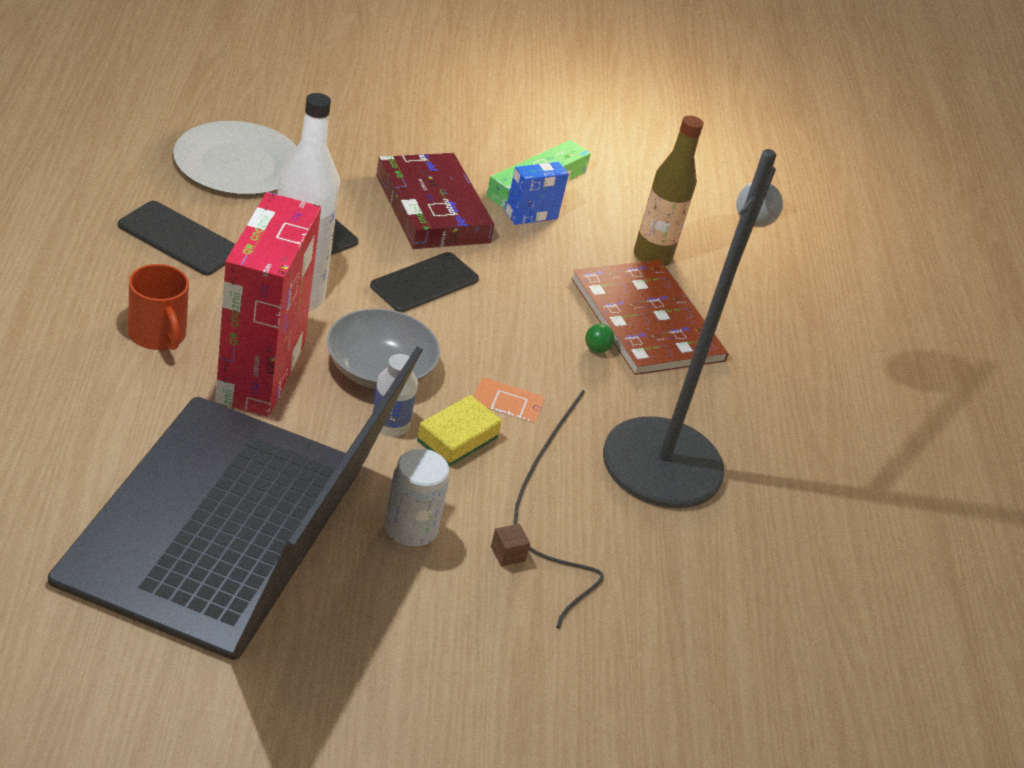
[request] Give me the depth of the laptop at pixel [215, 523].
[reply] 1.71 m.
[request] I need to know if the phone at pixel [424, 281] is closer than 3.9 m to the camera. (yes/no)
[reply] Yes.
[request] Checking: how far is the surface at [557, 194] from my camera right now?
[reply] 2.25 m.
[request] How far off is the bowl at pixel [377, 340] from whoever took this picture?
[reply] 2.00 m.
